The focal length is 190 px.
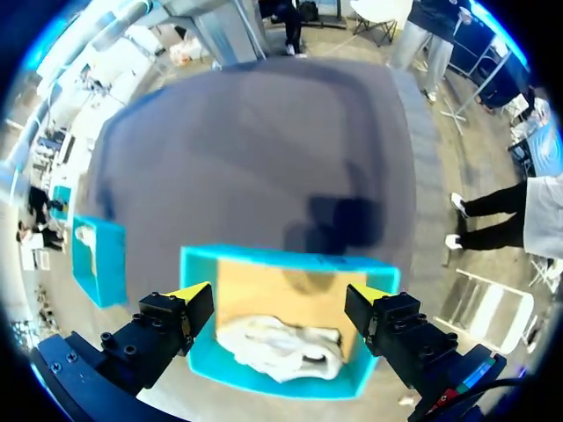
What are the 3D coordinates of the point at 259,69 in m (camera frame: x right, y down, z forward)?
(-0.071, -0.499, 0.488)

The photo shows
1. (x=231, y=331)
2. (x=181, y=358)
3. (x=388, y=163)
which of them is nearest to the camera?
(x=231, y=331)

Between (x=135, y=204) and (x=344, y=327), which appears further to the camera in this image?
(x=135, y=204)

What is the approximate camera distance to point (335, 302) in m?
0.376

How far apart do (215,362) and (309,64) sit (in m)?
0.902

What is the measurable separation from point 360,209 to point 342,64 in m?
0.494

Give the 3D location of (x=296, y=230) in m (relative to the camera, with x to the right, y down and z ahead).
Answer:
(0.036, 0.034, 0.411)

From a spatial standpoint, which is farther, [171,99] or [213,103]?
[171,99]

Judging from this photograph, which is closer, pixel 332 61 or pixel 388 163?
pixel 388 163

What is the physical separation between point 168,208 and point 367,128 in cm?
59.4

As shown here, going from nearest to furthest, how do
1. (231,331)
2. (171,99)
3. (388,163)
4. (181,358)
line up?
(231,331) → (388,163) → (181,358) → (171,99)

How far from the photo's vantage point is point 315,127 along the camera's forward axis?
43.1 cm

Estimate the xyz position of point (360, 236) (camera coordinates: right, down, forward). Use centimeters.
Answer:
(17.9, 4.6, 38.6)

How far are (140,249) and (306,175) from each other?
565 mm

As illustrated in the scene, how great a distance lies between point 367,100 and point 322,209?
0.353 m

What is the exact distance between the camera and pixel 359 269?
25.4 cm

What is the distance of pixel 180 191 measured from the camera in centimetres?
47.3

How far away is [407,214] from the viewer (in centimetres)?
37.1

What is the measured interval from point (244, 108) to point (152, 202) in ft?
1.324

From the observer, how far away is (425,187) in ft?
1.217

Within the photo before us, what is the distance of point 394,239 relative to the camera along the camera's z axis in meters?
0.371

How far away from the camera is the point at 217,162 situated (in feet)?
1.519

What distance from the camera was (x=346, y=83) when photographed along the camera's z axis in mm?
433
